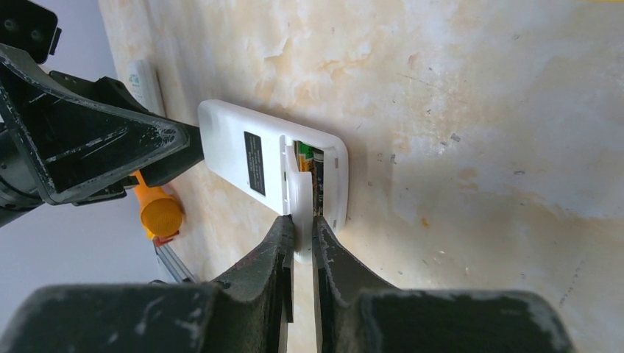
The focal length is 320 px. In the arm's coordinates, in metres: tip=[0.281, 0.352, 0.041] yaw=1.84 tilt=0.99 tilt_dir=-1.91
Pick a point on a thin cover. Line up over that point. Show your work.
Thin cover: pixel (294, 187)
Going straight down, the gripper lands at: (335, 210)
Gap right in the picture ≈ 0.003 m
Gap up in the picture ≈ 0.020 m
Picture right, in the arm's axes = (cos(yaw), sin(yaw)) = (cos(1.84), sin(1.84)) = (-0.266, 0.964)
Picture up, in the arm's axes = (-sin(yaw), cos(yaw)) = (-0.964, -0.266)
Move = gap right · picture right + gap up · picture up = 0.003 · (-0.266, 0.964) + 0.020 · (-0.964, -0.266) = (-0.020, -0.002) m
New position = tip + move = (0.281, 0.352) + (-0.020, -0.002) = (0.261, 0.350) m
Length of the move = √((-0.020)² + (-0.002)²) = 0.02010 m
Lined up before moving (within 0.02 m)? 0.02010 ≥ 0.02, so no
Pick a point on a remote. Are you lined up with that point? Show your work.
Remote: pixel (235, 151)
Going straight down, the gripper lands at: (335, 210)
Gap right in the picture ≈ -0.077 m
Gap up in the picture ≈ 0.016 m
Picture right, in the arm's axes = (cos(yaw), sin(yaw)) = (cos(1.84), sin(1.84)) = (-0.266, 0.964)
Picture up, in the arm's axes = (-sin(yaw), cos(yaw)) = (-0.964, -0.266)
Move = gap right · picture right + gap up · picture up = -0.077 · (-0.266, 0.964) + 0.016 · (-0.964, -0.266) = (0.005, -0.078) m
New position = tip + move = (0.281, 0.352) + (0.005, -0.078) = (0.286, 0.274) m
Length of the move = √(0.005² + (-0.078)²) = 0.078 m
Lined up (within 0.02 m)? 0.078 ≥ 0.02, so no
